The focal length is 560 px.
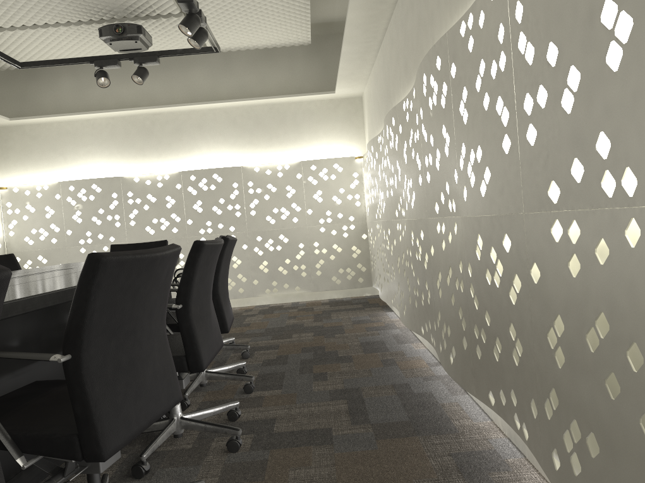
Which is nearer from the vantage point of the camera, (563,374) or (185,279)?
(563,374)

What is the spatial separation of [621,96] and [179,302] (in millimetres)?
1434

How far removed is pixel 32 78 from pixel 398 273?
4326mm

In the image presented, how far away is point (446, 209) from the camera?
2279 millimetres

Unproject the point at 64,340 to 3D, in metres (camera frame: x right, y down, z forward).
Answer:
(-0.55, 0.21, 1.19)

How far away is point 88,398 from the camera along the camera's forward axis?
3.89 feet

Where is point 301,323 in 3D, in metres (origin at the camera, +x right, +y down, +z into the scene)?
(-0.16, 0.65, 4.43)

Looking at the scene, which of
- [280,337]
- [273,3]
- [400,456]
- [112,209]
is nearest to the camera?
[400,456]

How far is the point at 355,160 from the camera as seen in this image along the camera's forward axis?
5531 mm

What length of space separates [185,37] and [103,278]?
4179mm

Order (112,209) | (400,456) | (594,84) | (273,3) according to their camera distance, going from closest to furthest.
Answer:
(594,84)
(400,456)
(273,3)
(112,209)

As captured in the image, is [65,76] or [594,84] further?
[65,76]

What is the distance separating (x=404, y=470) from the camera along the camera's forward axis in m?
1.71

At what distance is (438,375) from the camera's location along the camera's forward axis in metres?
2.68

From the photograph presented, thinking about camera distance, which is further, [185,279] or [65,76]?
[65,76]

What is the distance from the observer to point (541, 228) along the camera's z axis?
51.7 inches

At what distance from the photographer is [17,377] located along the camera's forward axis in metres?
1.79

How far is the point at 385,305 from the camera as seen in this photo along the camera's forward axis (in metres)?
5.00

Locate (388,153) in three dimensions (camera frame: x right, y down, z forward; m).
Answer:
(0.43, -0.57, 3.61)

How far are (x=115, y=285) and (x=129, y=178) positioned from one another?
4581mm

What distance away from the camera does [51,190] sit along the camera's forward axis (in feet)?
18.1

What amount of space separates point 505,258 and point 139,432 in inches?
40.9

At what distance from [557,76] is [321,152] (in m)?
4.58
